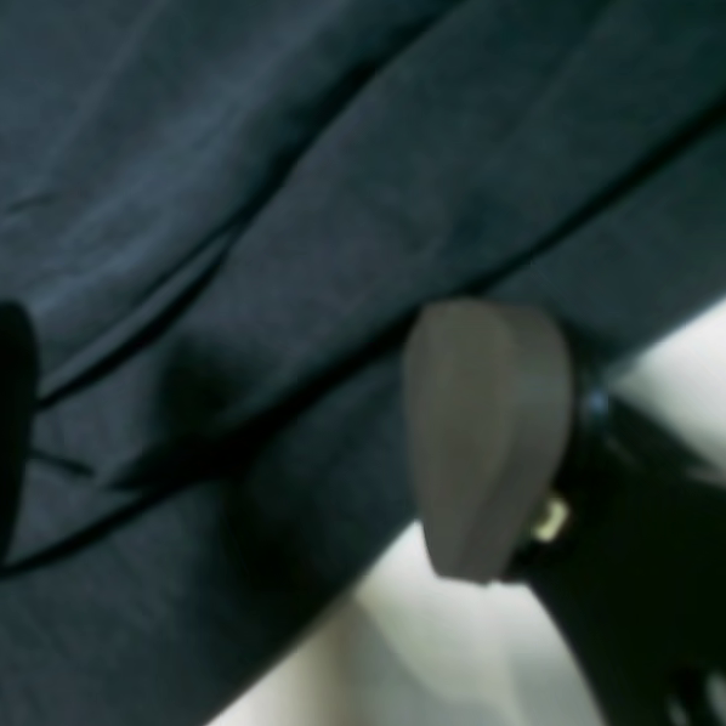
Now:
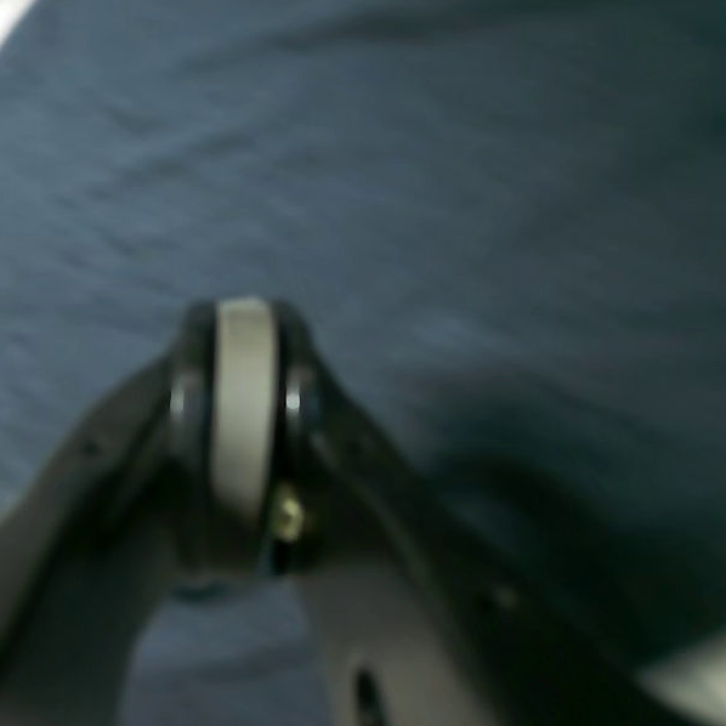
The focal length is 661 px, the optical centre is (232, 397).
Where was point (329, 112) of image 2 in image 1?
out of view
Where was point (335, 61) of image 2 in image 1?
out of view
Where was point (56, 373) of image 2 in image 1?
out of view
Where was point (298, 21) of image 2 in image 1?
out of view
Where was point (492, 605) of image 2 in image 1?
on the gripper
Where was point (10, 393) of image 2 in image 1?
out of view
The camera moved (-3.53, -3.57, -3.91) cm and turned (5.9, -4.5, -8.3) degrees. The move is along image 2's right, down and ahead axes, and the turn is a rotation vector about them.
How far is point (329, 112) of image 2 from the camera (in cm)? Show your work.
In image 1: out of view, so can't triangulate
Estimated depth ≈ 19.1 cm
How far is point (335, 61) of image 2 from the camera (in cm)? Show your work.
In image 1: out of view, so can't triangulate
Estimated depth ≈ 19.1 cm
